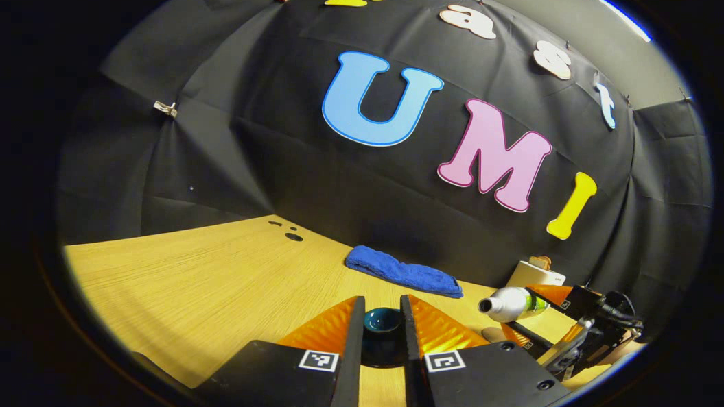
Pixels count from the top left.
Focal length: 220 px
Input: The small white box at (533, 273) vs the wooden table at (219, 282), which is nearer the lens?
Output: The wooden table
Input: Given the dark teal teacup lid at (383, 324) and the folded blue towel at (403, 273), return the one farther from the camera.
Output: The folded blue towel
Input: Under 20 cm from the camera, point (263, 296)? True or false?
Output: False
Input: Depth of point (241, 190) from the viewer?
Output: 65.1 cm
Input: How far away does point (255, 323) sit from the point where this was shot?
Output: 21.1 cm
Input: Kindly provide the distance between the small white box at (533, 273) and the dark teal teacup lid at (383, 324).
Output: 69.6 cm
